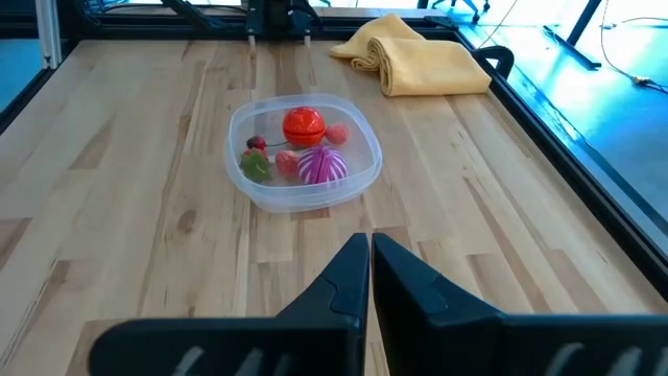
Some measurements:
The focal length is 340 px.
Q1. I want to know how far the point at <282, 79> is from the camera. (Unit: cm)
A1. Roughly 56.8 centimetres.

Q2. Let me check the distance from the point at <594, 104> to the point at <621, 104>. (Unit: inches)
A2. Roughly 8.5 inches in a straight line.

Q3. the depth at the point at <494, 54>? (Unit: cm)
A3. Somewhere near 63.7 centimetres.

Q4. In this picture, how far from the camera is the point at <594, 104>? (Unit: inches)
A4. I'd say 94.8 inches.

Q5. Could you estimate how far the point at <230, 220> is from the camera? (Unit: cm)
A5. It's roughly 36.1 centimetres from the lens.

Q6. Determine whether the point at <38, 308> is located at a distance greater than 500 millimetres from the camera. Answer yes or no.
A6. No

